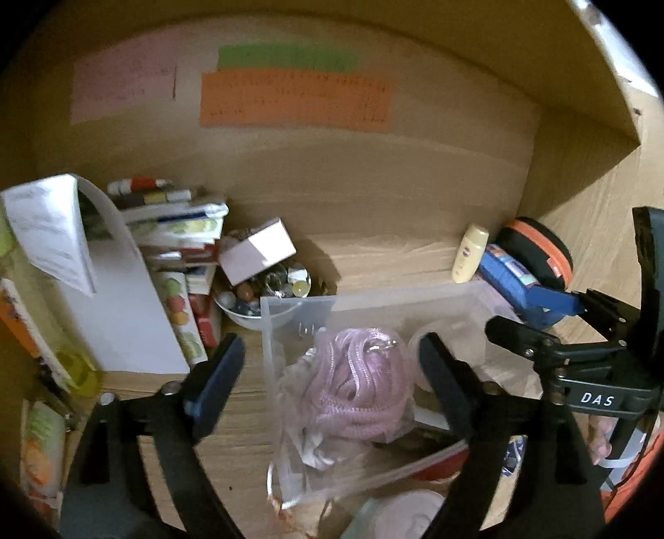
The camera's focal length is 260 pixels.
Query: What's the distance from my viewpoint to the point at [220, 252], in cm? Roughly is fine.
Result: around 23 cm
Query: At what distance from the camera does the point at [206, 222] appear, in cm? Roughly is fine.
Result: around 19 cm
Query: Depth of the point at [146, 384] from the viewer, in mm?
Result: around 191 mm
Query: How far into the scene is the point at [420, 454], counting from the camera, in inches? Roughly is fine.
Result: around 7 in
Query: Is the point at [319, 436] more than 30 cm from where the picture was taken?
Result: no
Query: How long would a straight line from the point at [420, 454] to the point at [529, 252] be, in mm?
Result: around 333 mm
